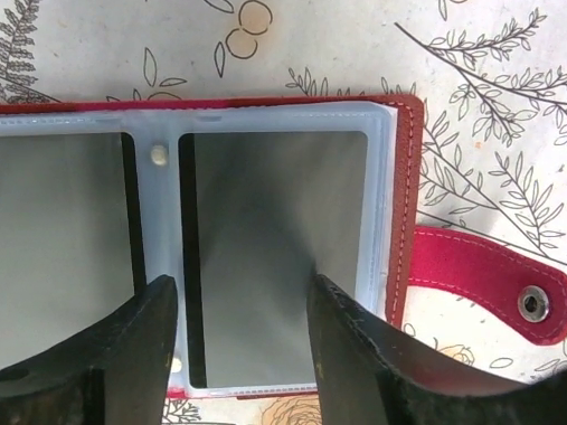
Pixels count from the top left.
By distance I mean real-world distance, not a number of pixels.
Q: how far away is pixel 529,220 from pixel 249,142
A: 9.9 centimetres.
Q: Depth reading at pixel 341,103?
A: 14.4 centimetres.
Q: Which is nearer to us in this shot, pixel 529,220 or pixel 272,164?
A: Pixel 272,164.
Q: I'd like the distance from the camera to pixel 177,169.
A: 13.7 centimetres.
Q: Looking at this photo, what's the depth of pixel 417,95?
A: 15.0 centimetres.
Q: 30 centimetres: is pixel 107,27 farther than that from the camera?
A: No.
